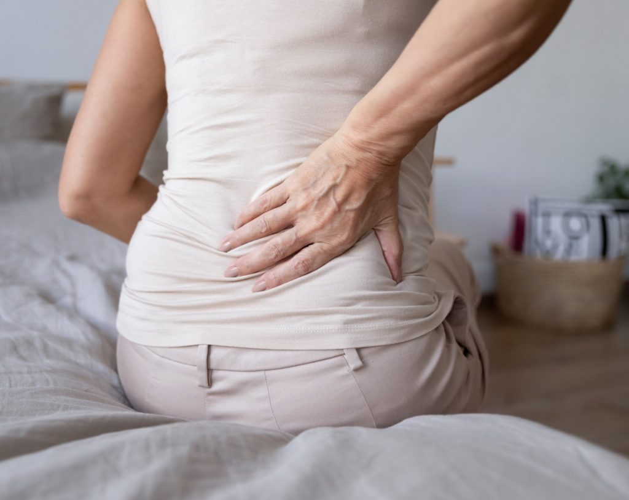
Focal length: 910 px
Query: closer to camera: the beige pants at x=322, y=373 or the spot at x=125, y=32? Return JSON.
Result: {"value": "beige pants at x=322, y=373"}
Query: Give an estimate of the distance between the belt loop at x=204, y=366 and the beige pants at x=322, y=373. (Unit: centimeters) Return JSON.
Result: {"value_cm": 12.6}
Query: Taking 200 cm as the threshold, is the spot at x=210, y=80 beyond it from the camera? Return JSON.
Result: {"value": false}
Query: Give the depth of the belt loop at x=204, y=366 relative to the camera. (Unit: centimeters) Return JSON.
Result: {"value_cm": 95.2}
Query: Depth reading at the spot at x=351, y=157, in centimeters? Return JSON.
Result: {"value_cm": 98.2}
